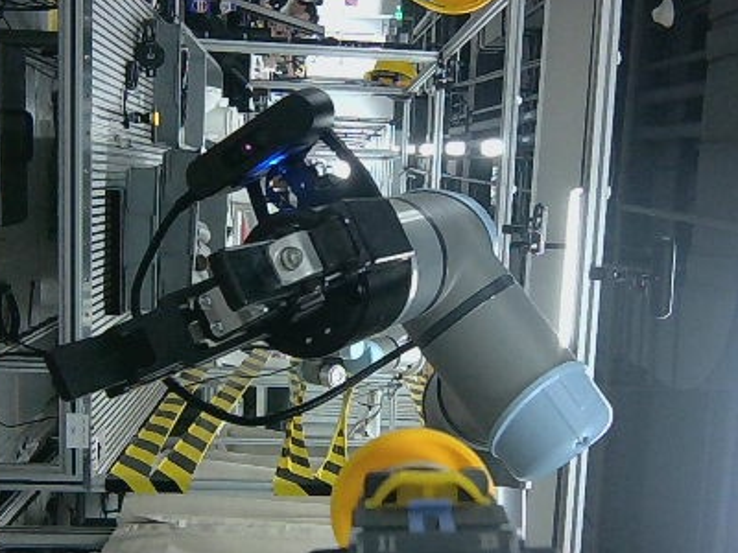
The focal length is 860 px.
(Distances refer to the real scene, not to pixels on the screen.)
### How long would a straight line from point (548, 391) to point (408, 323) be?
0.094 metres.

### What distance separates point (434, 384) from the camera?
0.589 metres.

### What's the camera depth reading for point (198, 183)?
0.484 metres.

